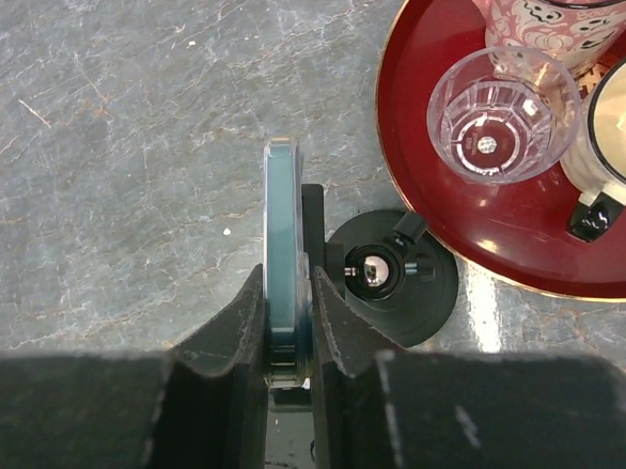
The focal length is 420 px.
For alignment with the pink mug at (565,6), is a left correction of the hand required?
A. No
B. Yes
A

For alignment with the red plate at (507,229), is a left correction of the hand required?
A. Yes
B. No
B

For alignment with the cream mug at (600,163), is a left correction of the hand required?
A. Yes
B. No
B

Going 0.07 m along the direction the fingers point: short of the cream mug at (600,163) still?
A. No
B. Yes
B

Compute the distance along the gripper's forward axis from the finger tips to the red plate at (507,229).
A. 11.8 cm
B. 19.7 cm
A

